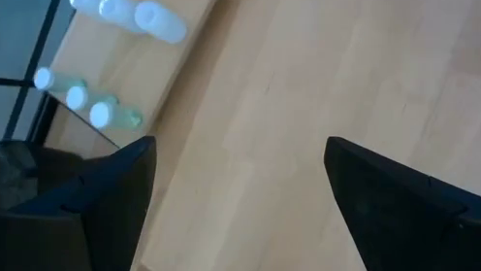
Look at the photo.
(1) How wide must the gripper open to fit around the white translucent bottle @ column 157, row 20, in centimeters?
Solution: 3.2 cm
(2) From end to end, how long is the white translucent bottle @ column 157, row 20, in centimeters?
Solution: 6.7 cm
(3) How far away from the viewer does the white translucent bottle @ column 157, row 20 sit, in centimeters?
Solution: 32.6 cm
